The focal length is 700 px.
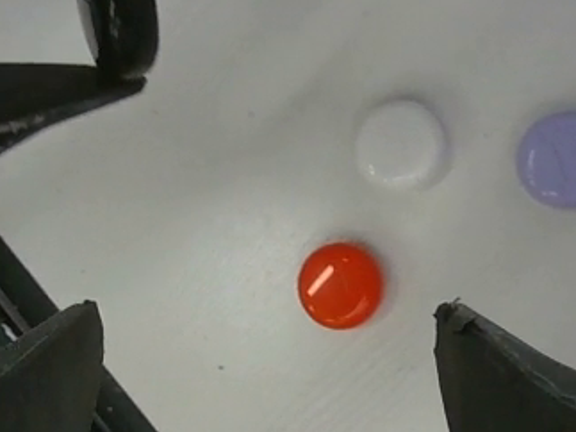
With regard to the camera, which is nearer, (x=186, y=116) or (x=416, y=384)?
(x=416, y=384)

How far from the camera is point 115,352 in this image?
0.46 meters

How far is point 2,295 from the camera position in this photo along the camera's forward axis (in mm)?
495

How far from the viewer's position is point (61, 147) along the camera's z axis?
47.7 cm

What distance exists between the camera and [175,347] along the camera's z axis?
44.2 centimetres

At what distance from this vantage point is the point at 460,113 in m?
0.38

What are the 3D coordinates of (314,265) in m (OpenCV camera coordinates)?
(0.015, 0.028, 0.393)

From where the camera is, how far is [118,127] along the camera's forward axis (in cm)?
46.1

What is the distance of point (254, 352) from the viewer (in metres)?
0.42

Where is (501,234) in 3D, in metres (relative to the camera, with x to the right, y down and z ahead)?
(0.114, 0.010, 0.374)

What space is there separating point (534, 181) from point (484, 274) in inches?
2.24

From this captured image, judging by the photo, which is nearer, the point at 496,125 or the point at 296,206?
the point at 496,125

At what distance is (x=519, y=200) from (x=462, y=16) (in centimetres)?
10.5

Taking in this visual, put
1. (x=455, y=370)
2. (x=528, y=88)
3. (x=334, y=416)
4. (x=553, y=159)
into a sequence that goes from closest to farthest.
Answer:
1. (x=455, y=370)
2. (x=553, y=159)
3. (x=528, y=88)
4. (x=334, y=416)

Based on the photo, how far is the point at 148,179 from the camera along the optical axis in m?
0.45

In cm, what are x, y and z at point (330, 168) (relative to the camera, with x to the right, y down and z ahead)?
(2.5, -2.7, 40.8)

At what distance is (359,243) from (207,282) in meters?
0.10

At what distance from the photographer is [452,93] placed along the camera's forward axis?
385mm

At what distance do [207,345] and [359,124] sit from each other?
0.541 feet

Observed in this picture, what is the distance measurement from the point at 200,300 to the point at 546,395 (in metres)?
0.36

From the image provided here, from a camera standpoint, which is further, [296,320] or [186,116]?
[186,116]

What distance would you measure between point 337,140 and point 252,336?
129mm

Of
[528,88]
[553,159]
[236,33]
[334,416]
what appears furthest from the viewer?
[236,33]
